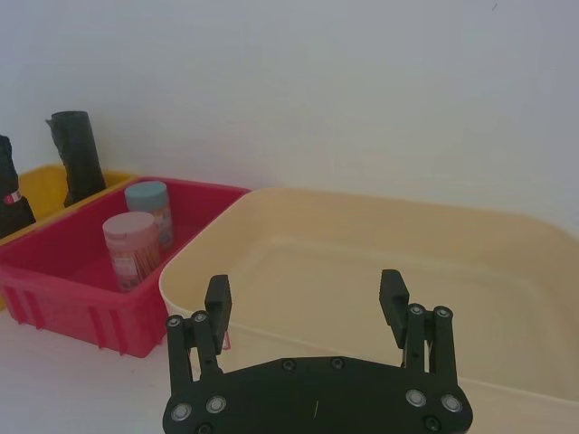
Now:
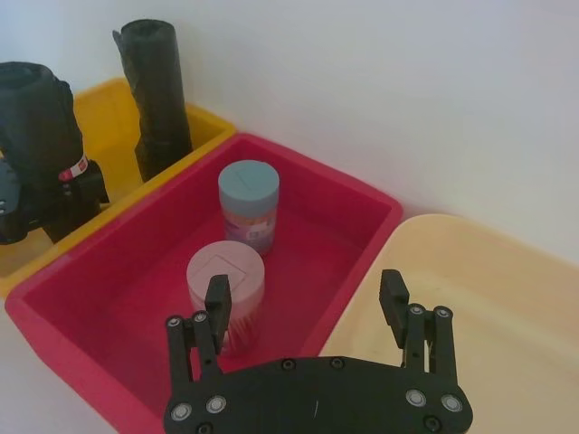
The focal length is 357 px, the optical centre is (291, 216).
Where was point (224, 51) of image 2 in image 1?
[122, 127]
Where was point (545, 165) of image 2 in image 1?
[305, 137]
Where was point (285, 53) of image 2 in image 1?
[159, 117]
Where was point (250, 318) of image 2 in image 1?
[150, 252]
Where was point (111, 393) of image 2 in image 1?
[56, 283]
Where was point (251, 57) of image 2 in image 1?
[139, 126]
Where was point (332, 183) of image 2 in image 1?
[204, 189]
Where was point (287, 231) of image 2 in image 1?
[183, 234]
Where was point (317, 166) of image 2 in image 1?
[194, 183]
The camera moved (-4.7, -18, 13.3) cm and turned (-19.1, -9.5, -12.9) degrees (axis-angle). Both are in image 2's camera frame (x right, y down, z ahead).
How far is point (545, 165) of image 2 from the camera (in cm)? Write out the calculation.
Same point in image 1: (305, 137)
Lens distortion: small
Without the rotation = (305, 137) rotated by (19.1, 9.5, 12.9) degrees = (407, 7)
Shift in y = 7 − 165 = -158 px
Pixels from centre = 7 − 216 = -209 px
Depth = (focal length × move down − pixels from centre × move ahead) / shift = (357 × (-18) − (-209) × 13.3) / (-158) = (-6426 − (-2779.7)) / (-158) = -3646.3 / (-158) = 23.1 cm
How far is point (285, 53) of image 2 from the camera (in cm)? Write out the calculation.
Same point in image 1: (159, 117)
Lens distortion: small
Without the rotation = (159, 117) rotated by (19.1, 9.5, 12.9) degrees = (249, -47)
Shift in y = -47 − 53 = -100 px
Pixels from centre = -47 − 216 = -263 px
Depth = (focal length × move down − pixels from centre × move ahead) / shift = (357 × (-18) − (-263) × 13.3) / (-100) = (-6426 − (-3497.9)) / (-100) = -2928.1 / (-100) = 29.3 cm
